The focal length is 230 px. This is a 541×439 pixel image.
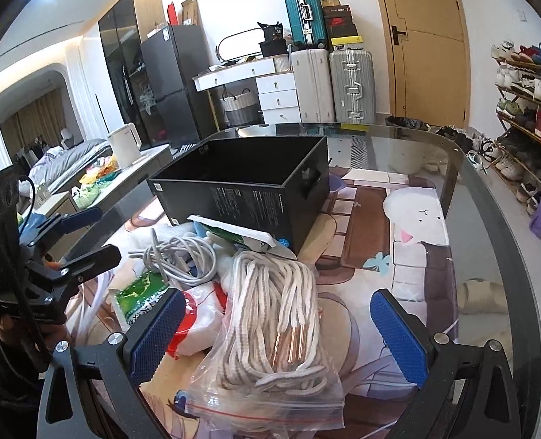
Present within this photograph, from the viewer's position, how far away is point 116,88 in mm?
2067

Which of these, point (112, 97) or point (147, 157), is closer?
point (147, 157)

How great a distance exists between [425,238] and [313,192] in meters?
0.126

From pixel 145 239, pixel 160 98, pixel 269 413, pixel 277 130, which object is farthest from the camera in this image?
pixel 160 98

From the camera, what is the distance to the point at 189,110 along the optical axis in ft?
6.666

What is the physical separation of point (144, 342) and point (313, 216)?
19.7 centimetres

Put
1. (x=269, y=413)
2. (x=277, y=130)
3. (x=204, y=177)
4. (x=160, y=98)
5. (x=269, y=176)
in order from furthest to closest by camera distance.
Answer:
1. (x=160, y=98)
2. (x=277, y=130)
3. (x=204, y=177)
4. (x=269, y=176)
5. (x=269, y=413)

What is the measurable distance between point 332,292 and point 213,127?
2.515 metres

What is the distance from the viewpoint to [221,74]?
1751 millimetres

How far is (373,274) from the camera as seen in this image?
6.71 inches

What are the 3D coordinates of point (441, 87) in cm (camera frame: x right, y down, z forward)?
(171.2, -137.6, 146.7)

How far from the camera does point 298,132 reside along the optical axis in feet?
1.765

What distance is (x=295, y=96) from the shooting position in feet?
5.651

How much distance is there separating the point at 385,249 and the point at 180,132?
8.432 ft

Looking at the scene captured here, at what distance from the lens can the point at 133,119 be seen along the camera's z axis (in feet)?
7.816

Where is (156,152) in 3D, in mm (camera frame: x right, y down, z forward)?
(-616, -363, 1061)

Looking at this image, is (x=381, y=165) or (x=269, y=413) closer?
(x=269, y=413)

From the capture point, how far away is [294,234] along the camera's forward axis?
7.31 inches

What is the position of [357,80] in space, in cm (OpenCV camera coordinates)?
(67.1, -111.2, 142.1)

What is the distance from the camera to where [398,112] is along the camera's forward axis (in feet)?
6.092

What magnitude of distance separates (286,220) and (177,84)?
7.853 feet

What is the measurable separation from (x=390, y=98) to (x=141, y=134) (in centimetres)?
307.6

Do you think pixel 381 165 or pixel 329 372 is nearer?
pixel 329 372
